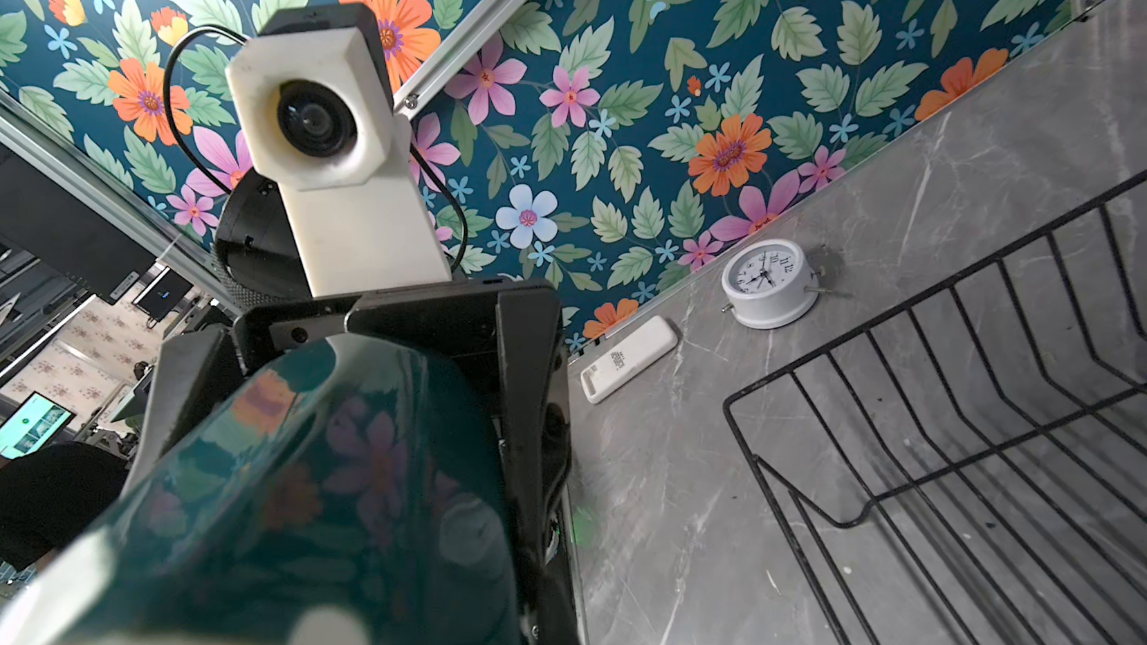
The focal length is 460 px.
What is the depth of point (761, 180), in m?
0.629
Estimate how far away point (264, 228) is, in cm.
22.2
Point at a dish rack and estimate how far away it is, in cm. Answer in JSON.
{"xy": [946, 459], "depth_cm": 32.3}
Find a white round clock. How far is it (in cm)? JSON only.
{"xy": [771, 284], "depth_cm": 48.4}
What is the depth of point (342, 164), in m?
0.142
